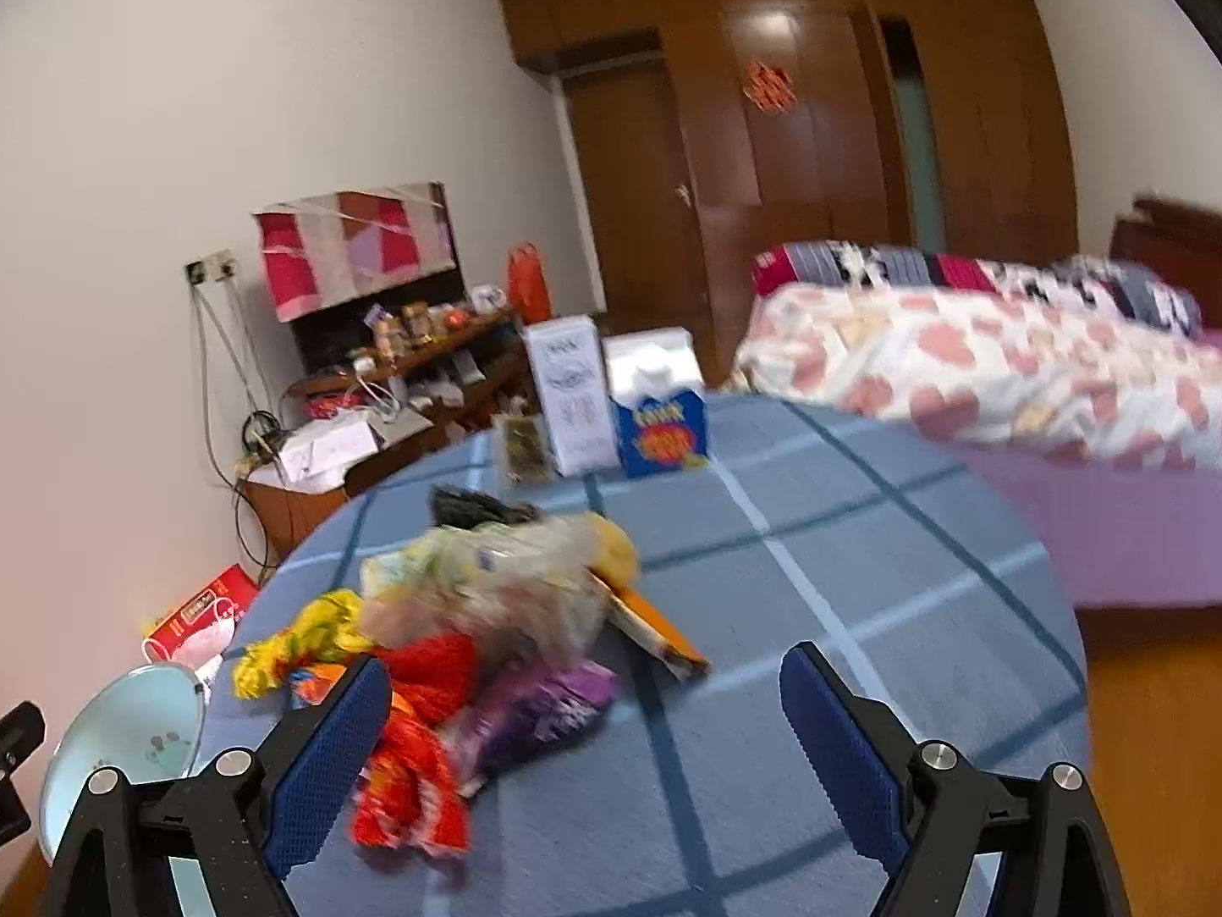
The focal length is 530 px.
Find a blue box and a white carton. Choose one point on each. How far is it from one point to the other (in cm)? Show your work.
Blue box: at (664, 434), depth ≈ 42.0 cm
White carton: at (575, 405), depth ≈ 43.0 cm
Gap in the image plane ≈ 7.7 cm
Depth gap = 43.0 - 42.0 = 1.0 cm
Straight-line distance = sqrt(gap in the image plane^2 + depth gap^2) = sqrt(7.7^2 + 1.0^2) = 7.8 cm
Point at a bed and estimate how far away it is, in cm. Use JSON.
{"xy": [1011, 379], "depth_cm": 57.7}
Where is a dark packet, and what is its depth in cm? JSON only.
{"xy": [525, 451], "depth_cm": 48.6}
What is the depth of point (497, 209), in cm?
259.2
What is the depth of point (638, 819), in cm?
18.9
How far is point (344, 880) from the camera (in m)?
0.168
